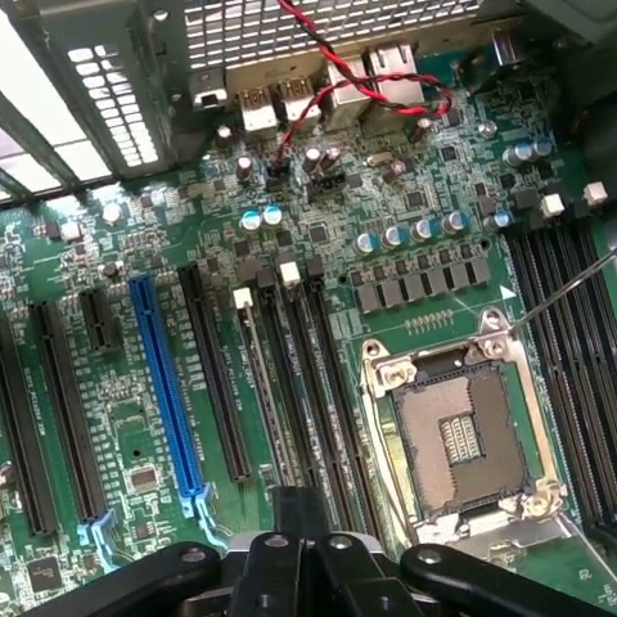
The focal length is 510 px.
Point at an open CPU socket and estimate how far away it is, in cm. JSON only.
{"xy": [465, 432], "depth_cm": 21.9}
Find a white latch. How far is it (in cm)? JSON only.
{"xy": [243, 300], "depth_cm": 19.4}
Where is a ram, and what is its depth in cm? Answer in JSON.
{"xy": [262, 384], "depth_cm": 21.3}
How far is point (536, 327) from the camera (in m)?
0.218
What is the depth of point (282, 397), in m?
0.214
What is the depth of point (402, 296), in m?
0.218
